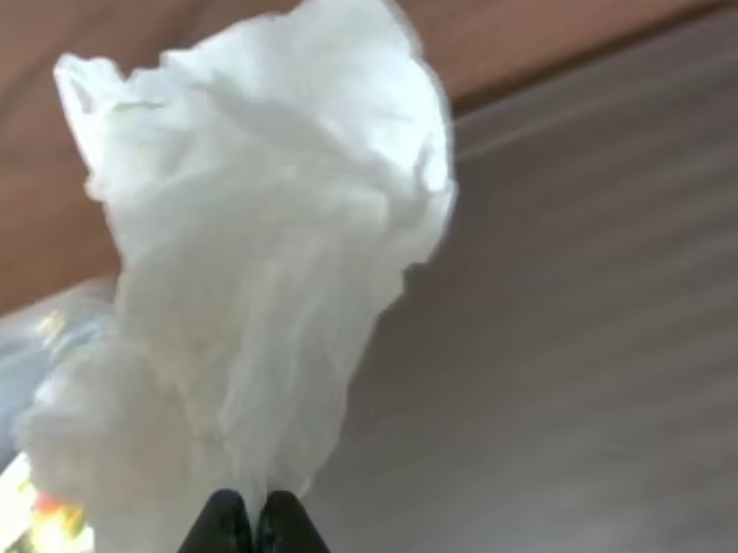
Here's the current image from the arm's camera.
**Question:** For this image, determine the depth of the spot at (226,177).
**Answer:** 10.0 centimeters

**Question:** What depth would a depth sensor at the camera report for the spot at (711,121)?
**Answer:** 31.8 centimeters

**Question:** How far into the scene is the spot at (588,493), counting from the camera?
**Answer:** 29.5 centimeters

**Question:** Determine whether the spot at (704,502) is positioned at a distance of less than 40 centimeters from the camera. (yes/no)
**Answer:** yes

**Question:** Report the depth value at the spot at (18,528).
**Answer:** 28.9 centimeters

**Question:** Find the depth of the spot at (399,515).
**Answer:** 29.6 centimeters

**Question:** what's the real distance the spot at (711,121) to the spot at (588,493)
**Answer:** 16.2 centimeters

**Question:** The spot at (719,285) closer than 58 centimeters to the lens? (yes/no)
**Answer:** yes

